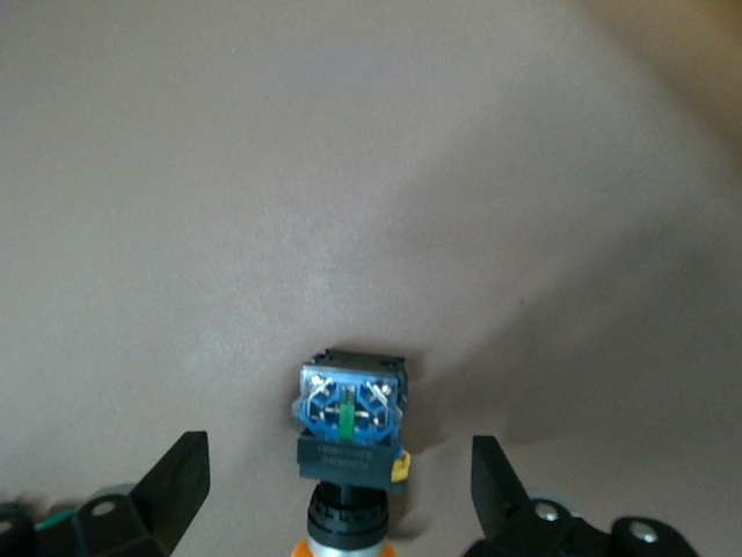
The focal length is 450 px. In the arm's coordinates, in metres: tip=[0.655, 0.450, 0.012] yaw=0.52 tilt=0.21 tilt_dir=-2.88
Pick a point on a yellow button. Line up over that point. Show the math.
Yellow button: pixel (350, 419)
Going straight down, the gripper lands at: (344, 443)
Gap right in the picture ~ 0.006 m
Gap up in the picture ~ 0.015 m
Picture right, in the arm's axes = (cos(yaw), sin(yaw)) = (cos(0.52), sin(0.52)) = (0.868, 0.497)
Picture up, in the arm's axes = (-sin(yaw), cos(yaw)) = (-0.497, 0.868)
Move = gap right * picture right + gap up * picture up = 0.006 * (0.868, 0.497) + 0.015 * (-0.497, 0.868) = (-0.002, 0.016) m
Goal = tip + move = (0.655, 0.450) + (-0.002, 0.016) = (0.653, 0.466) m
Length of the move = sqrt((-0.002)**2 + 0.016**2) = 0.016 m
Lined up before the move (within 0.02 m)? 0.016 < 0.02, so yes
